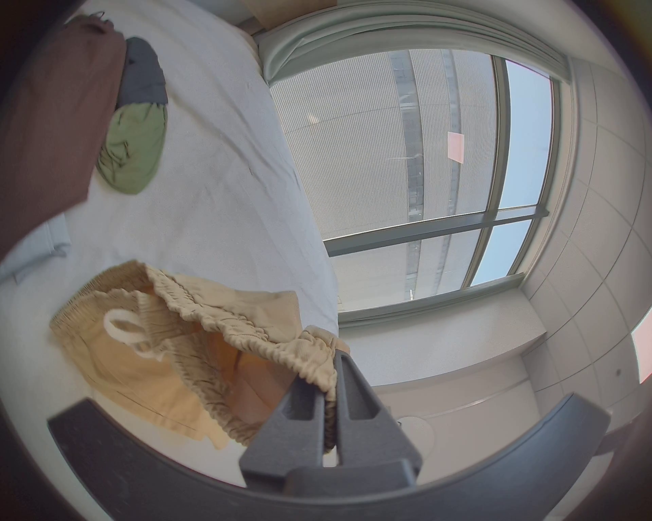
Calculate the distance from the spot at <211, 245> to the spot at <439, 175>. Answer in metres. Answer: 1.551 metres
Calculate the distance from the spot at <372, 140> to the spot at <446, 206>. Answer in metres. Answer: 0.872 metres
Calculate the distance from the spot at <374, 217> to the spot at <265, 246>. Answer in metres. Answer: 1.145 metres
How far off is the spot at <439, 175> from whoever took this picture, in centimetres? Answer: 115.9 centimetres
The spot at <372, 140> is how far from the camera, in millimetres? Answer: 1022 millimetres
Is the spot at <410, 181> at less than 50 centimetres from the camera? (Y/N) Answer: N
